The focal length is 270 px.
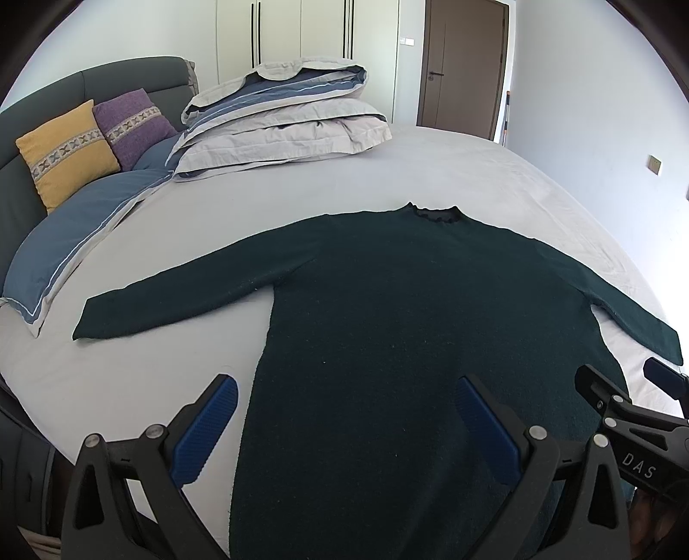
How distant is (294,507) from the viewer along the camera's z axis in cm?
15.2

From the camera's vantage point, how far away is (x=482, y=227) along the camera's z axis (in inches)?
17.41

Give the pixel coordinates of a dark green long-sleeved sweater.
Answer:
(410, 310)

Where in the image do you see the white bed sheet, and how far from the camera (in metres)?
(430,172), 0.652 metres

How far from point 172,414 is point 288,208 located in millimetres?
411

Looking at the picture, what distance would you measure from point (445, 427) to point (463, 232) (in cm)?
34.9

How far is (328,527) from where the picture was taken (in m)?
0.141

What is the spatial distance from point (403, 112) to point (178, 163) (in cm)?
243.0

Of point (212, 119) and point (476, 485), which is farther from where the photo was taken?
point (212, 119)

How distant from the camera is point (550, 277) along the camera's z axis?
0.336 m

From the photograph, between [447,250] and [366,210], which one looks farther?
[366,210]

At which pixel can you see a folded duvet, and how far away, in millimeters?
(283,115), 654 millimeters

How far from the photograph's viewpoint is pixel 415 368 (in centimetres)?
24.7

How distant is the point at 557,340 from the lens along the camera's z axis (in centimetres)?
25.7

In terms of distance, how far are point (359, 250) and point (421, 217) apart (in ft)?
0.544

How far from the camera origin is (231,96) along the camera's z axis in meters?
0.662

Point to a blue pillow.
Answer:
[72, 232]

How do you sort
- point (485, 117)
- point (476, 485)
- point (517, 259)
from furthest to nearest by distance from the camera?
point (485, 117)
point (517, 259)
point (476, 485)

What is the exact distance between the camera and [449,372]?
242 mm

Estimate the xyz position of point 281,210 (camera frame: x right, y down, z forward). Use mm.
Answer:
(-123, -173, 487)

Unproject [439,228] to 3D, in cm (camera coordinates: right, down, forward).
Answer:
(16.6, -12.5, 43.6)
